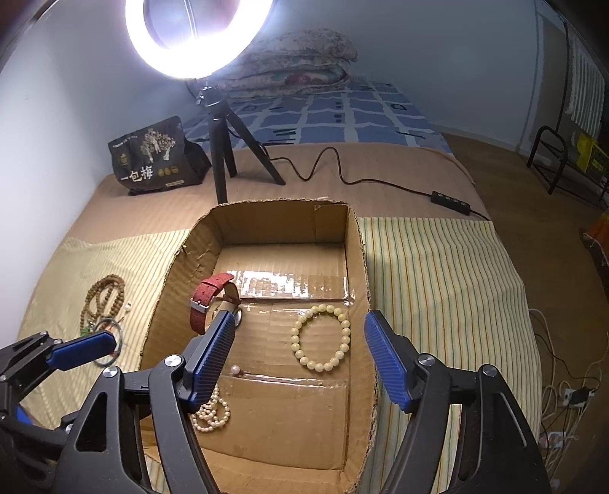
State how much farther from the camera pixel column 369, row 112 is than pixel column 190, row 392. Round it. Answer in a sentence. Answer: The depth offset of pixel column 369, row 112 relative to pixel column 190, row 392 is 0.59 m.
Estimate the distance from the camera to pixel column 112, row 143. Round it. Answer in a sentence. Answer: In camera coordinates, pixel column 112, row 143 has a depth of 0.36 m.
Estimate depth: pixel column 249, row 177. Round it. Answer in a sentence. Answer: The estimated depth of pixel column 249, row 177 from the camera is 0.41 m.
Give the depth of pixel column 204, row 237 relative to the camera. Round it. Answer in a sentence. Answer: Pixel column 204, row 237 appears at a camera distance of 0.25 m.
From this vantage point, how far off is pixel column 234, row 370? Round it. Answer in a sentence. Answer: The distance between the lens and pixel column 234, row 370 is 0.19 m.
